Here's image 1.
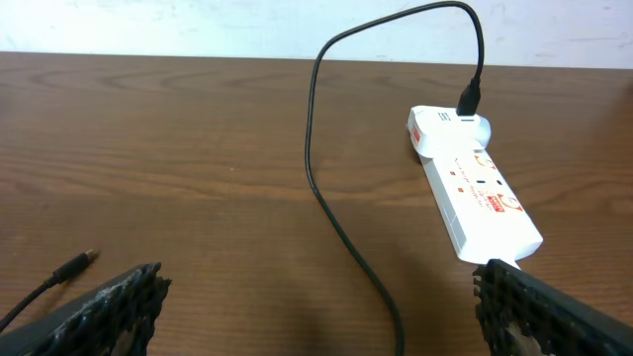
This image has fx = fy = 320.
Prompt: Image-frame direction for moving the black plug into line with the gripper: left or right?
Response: left

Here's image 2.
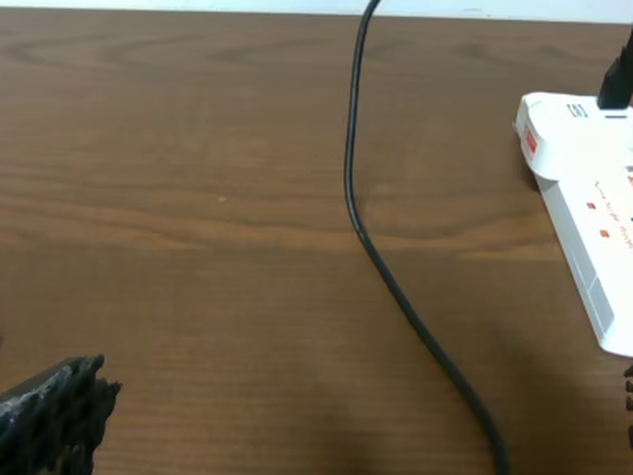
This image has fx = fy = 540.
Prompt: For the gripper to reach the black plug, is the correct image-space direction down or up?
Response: up

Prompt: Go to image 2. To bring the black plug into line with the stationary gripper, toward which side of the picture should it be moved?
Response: left

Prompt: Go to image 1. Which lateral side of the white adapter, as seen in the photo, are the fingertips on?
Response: left

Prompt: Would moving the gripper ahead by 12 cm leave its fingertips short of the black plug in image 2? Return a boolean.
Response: True

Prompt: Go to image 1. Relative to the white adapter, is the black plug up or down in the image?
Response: up

